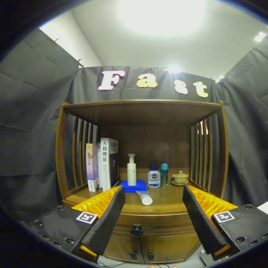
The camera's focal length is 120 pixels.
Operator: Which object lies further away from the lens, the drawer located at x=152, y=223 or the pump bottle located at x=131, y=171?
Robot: pump bottle
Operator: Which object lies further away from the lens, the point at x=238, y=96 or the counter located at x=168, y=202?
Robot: point at x=238, y=96
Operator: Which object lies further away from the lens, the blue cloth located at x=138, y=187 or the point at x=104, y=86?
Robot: point at x=104, y=86
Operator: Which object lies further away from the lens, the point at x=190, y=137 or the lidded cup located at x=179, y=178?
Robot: point at x=190, y=137
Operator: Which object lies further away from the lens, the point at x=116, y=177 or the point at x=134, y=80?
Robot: point at x=134, y=80
